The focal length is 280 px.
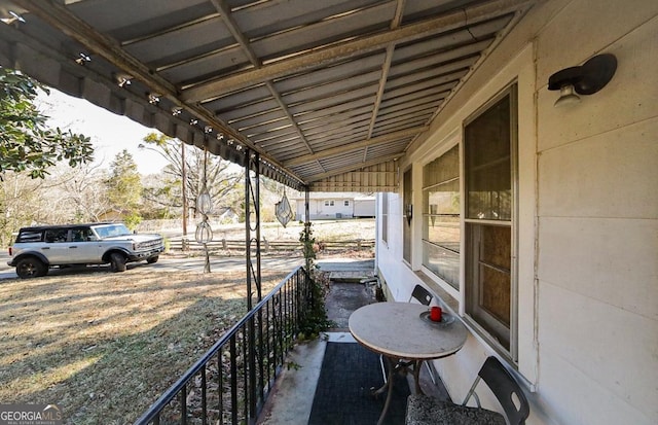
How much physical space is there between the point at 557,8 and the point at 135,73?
5.74 ft

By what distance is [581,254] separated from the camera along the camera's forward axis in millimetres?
1014

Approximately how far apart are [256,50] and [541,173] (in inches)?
54.6

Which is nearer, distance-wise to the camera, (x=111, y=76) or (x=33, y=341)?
(x=111, y=76)

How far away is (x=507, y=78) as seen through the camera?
1518 mm

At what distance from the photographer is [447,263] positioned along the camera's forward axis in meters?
2.71

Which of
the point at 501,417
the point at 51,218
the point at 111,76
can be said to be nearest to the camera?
the point at 111,76

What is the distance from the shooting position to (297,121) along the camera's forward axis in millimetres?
2256

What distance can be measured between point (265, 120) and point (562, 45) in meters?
1.70

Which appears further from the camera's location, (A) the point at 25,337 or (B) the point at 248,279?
(A) the point at 25,337

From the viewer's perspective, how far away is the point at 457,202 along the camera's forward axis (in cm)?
248

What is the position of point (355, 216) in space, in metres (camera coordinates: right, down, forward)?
(2.43, 0.38, 26.12)

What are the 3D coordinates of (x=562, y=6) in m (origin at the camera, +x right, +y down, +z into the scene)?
(0.94, -0.83, 1.13)

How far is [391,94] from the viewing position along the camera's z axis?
7.00 ft

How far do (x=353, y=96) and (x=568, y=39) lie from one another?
1.20 meters

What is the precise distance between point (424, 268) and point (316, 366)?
1.72 meters

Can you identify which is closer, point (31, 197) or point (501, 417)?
point (501, 417)

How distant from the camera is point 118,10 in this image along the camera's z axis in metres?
0.89

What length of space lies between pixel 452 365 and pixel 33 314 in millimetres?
7386

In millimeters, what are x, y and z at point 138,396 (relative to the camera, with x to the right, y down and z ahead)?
(-1965, 1896, 2898)

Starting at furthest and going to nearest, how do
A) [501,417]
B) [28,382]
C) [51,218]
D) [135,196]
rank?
[135,196], [51,218], [28,382], [501,417]

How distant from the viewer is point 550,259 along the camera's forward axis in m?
1.18

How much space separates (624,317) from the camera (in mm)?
847
